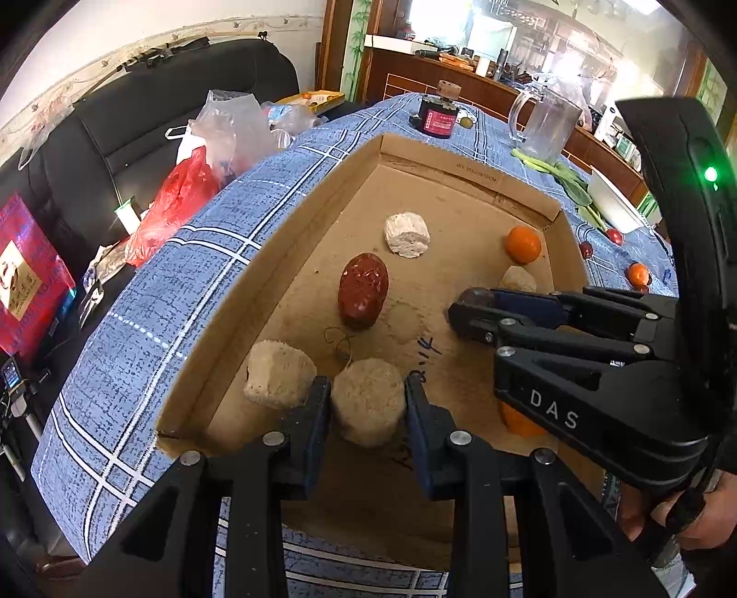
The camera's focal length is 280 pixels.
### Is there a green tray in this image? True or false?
false

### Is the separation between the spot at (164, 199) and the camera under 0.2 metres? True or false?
false

